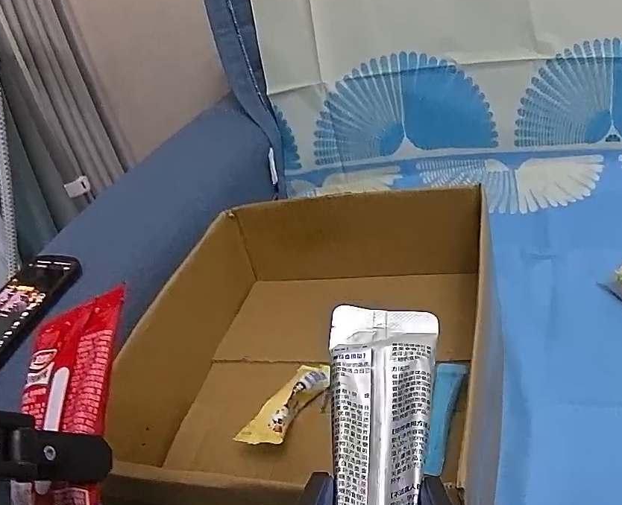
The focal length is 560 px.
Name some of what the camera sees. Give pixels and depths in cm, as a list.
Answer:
- silver foil packet (379, 410): 15.4 cm
- yellow snack (283, 413): 42.5 cm
- red packet (74, 372): 23.5 cm

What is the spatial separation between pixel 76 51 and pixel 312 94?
2.058 feet

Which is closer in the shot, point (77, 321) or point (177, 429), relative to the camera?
point (77, 321)

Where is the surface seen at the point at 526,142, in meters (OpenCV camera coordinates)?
(0.307, -0.170, 0.763)

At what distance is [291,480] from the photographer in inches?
16.04

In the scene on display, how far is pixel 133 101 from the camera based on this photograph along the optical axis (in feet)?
3.960

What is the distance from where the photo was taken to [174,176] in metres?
0.723

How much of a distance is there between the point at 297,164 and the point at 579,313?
0.513 metres

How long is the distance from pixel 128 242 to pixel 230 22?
44.3 centimetres

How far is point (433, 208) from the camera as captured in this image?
546mm

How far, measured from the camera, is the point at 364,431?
0.485ft

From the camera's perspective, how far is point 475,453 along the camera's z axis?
0.289m

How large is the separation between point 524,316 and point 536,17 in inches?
17.32

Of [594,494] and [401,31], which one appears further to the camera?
[401,31]

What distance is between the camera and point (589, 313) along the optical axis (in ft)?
1.660

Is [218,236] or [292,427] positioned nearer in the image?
[292,427]

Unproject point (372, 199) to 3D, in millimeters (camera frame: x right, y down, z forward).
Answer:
(61, -55, 563)

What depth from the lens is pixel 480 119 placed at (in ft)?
2.536
